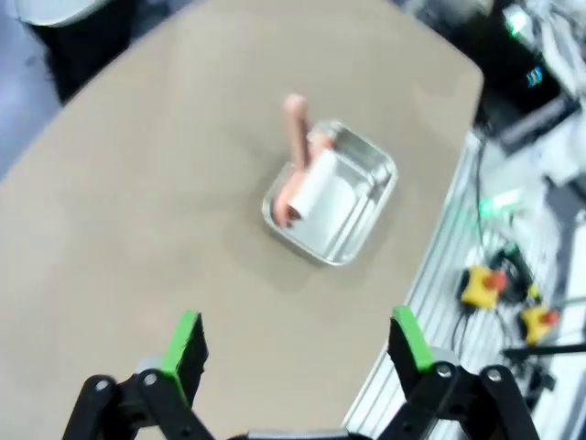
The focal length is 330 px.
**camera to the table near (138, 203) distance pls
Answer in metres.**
0.401 m.

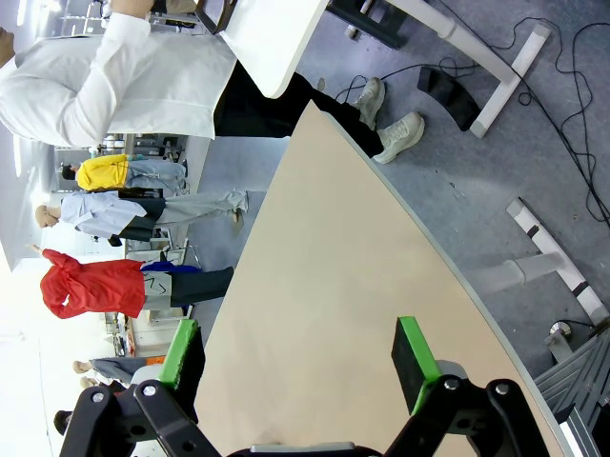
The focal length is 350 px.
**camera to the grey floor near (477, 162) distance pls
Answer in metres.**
1.113 m.

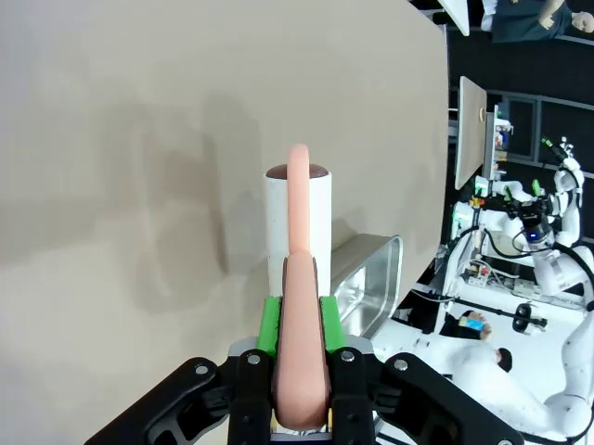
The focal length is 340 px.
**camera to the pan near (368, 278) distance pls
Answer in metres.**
0.464 m.

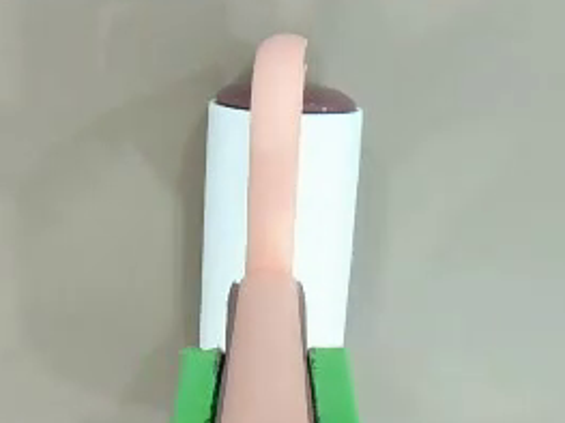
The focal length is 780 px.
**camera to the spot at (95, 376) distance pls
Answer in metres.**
0.244 m.

